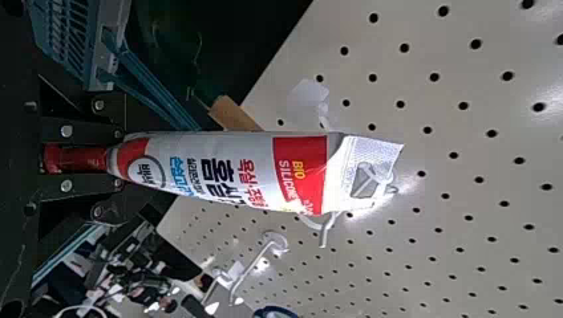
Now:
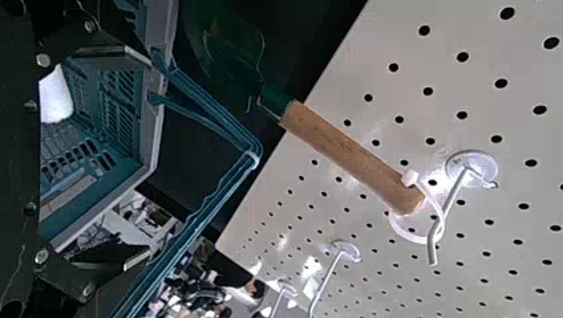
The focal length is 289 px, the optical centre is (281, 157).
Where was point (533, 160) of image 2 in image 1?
[422, 172]
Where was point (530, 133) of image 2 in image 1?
[420, 148]
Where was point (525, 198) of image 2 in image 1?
[417, 203]
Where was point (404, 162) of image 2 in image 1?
hidden
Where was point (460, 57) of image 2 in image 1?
[370, 78]
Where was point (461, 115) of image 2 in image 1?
[371, 127]
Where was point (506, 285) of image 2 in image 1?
[403, 278]
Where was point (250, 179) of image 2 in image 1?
hidden
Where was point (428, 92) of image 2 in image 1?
[346, 103]
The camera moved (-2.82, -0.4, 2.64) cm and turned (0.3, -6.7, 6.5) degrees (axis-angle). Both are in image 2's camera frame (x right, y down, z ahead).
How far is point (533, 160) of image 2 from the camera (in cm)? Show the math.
Match in image 1: (422, 172)
Lens distortion: small
With the camera's turn undone = (422, 172) rotated by (-0.3, 6.7, -6.5) degrees = (468, 155)
Disparity in x = 468 - 533 = -65 px
Pixels from centre = 468 - 281 = 187 px
Depth = (focal length * move right - pixels from centre * move ahead) / disparity = (289 * (-2.82) - 187 * 2.64) / (-65) = (-814.98 - 493.68) / (-65) = -1308.66 / (-65) = 20.1 cm
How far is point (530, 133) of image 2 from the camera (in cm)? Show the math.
Match in image 1: (420, 148)
Lens distortion: small
With the camera's turn undone = (420, 148) rotated by (-0.3, 6.7, -6.5) degrees = (462, 130)
Disparity in x = 462 - 530 = -68 px
Pixels from centre = 462 - 281 = 181 px
Depth = (focal length * move right - pixels from centre * move ahead) / disparity = (289 * (-2.82) - 181 * 2.64) / (-68) = (-814.98 - 477.84) / (-68) = -1292.82 / (-68) = 19.0 cm
